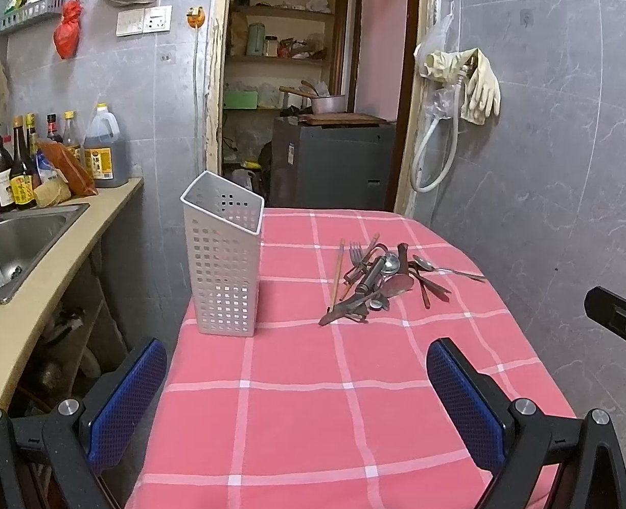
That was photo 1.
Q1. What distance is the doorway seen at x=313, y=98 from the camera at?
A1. 158.5 centimetres

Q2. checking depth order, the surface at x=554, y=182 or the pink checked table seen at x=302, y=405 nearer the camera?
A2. the pink checked table seen at x=302, y=405

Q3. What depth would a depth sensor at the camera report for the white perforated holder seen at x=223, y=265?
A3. 31.0 centimetres

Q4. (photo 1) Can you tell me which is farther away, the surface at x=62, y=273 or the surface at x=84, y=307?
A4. the surface at x=84, y=307

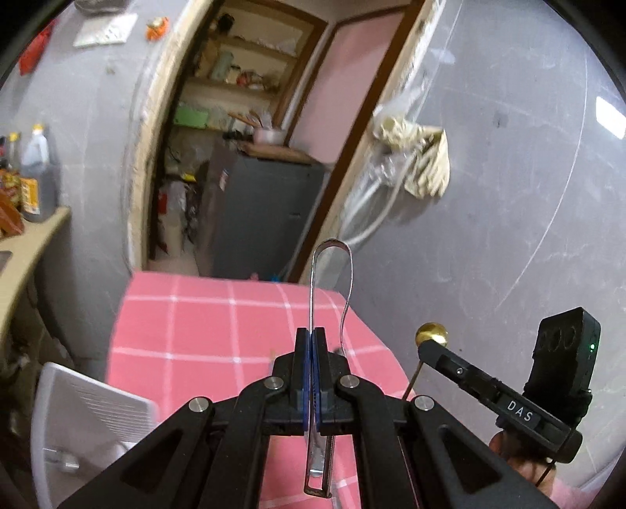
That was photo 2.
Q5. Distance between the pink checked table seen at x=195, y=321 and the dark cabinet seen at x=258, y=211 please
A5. 89.1 centimetres

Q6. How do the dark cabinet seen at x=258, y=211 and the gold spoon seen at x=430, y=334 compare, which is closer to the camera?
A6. the gold spoon

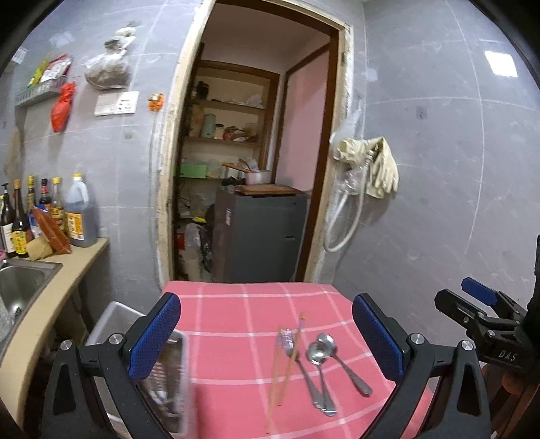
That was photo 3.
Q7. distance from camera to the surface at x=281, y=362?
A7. 31.2 centimetres

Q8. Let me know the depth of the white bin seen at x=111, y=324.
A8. 13.9 centimetres

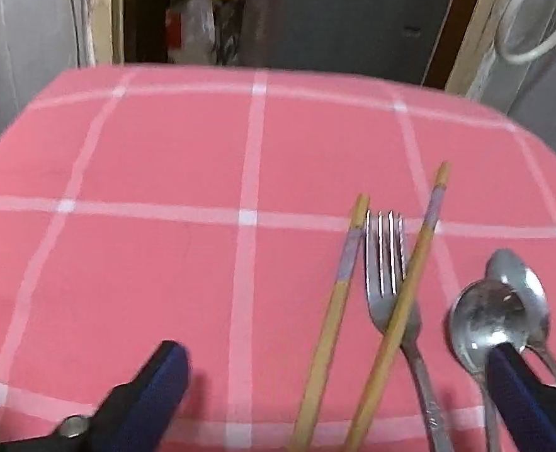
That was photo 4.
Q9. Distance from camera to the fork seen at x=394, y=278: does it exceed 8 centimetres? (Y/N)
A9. Y

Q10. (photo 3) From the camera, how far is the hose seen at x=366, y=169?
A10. 73.0 centimetres

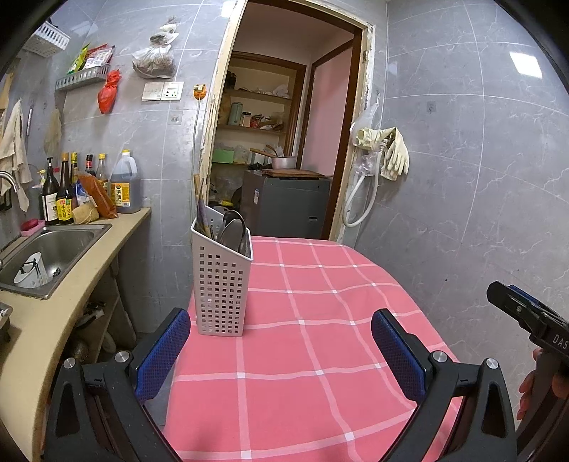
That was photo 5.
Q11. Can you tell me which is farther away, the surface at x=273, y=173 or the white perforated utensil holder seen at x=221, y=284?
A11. the surface at x=273, y=173

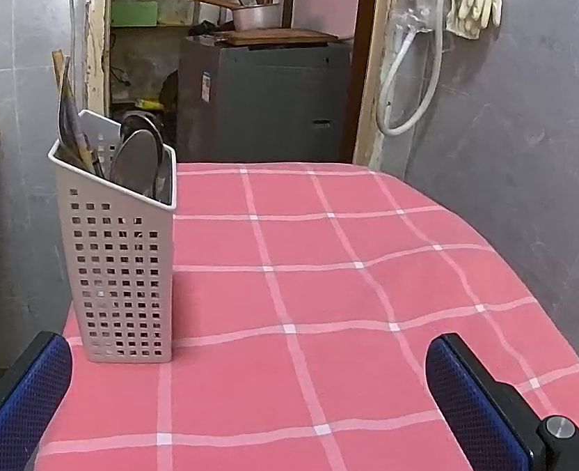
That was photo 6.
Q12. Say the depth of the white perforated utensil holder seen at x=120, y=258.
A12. 25.7 centimetres

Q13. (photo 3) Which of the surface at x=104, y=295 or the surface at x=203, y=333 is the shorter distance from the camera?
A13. the surface at x=203, y=333

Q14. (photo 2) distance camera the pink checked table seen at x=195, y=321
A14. 34.4 centimetres

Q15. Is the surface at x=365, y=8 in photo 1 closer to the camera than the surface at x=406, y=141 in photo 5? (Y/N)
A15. N

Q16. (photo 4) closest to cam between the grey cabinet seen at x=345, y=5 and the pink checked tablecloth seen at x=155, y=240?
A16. the pink checked tablecloth

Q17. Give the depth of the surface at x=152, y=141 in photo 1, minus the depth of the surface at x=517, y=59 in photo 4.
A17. 26.3 centimetres

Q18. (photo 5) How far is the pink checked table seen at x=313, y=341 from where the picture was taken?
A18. 31.6 centimetres

